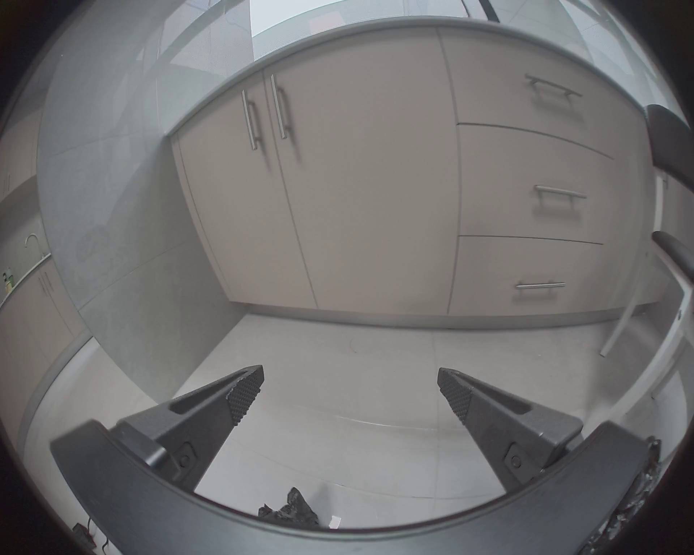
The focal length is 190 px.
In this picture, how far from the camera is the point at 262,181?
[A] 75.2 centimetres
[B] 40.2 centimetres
[B] 40.2 centimetres
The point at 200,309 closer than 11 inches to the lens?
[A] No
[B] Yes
[A] No
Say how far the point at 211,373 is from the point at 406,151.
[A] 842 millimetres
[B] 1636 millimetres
[A] 842 millimetres
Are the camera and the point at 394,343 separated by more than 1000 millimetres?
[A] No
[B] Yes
[A] No
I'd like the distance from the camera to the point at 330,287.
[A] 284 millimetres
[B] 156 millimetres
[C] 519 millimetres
[C] 519 millimetres
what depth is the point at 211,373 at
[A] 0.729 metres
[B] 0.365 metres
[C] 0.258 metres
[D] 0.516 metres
[D] 0.516 metres
